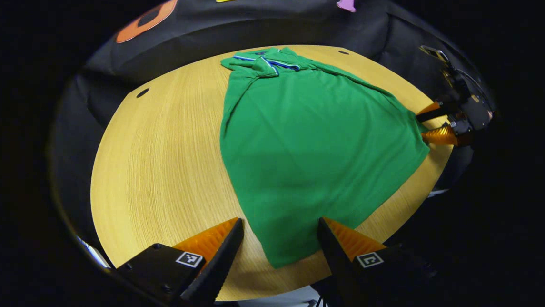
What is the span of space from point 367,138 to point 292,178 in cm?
12.4

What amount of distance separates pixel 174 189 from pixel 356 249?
18.8 cm

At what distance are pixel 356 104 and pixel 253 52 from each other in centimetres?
41.8

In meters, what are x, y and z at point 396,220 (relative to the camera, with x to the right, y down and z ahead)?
(0.144, 0.086, 0.117)

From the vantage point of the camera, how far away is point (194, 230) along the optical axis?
0.121 metres

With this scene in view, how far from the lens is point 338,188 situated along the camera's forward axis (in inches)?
5.59

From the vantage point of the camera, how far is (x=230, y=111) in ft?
0.689

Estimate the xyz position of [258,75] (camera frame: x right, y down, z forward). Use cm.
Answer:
(-3.0, -17.7, 26.8)

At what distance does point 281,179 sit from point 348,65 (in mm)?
466

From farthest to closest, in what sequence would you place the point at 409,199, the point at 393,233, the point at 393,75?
the point at 393,75 > the point at 409,199 > the point at 393,233

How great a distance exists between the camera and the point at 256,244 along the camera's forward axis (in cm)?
11.6

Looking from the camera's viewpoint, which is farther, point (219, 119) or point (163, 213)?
point (219, 119)

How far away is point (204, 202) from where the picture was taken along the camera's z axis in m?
0.139

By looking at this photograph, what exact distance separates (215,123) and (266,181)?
0.405 ft

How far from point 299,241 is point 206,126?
0.199m

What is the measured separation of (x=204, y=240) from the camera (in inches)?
3.48

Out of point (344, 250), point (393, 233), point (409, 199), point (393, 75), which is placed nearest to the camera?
point (344, 250)

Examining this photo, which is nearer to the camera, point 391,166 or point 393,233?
point 393,233

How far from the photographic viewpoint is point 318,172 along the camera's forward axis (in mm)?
153

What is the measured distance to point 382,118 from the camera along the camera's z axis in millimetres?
203

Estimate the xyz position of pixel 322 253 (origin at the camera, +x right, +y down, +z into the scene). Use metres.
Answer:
(0.045, 0.105, 0.107)

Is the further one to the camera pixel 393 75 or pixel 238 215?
pixel 393 75

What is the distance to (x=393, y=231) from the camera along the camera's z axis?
10.9 centimetres
